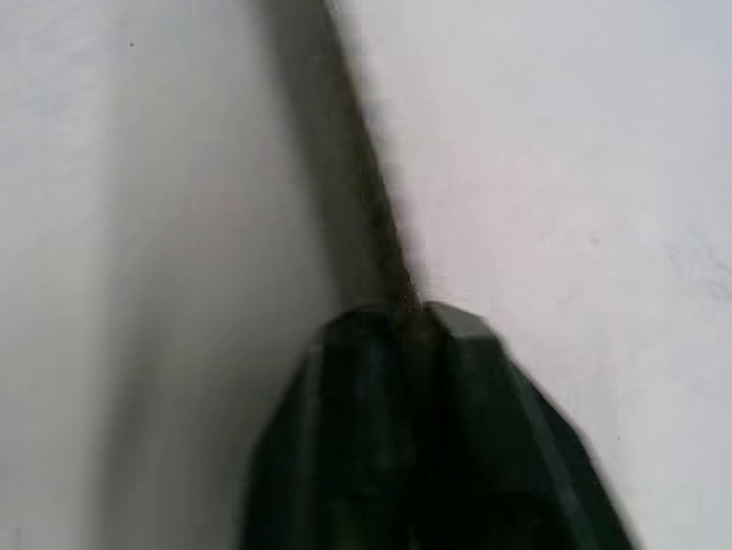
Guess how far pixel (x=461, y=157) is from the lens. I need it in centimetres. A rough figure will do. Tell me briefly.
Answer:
The range from the camera to pixel (x=461, y=157) is 12 cm.
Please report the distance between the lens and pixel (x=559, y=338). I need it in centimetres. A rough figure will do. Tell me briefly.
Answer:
In this image, the depth of pixel (x=559, y=338) is roughly 11 cm.
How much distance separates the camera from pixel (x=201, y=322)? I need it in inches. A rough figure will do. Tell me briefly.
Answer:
Pixel (x=201, y=322) lies at roughly 4 in from the camera.
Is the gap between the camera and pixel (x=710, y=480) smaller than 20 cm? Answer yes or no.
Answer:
Yes.
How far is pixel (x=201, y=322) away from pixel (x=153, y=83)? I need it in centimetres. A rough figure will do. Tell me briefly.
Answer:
Pixel (x=201, y=322) and pixel (x=153, y=83) sit about 6 cm from each other.
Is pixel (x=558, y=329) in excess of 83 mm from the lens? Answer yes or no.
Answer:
Yes.
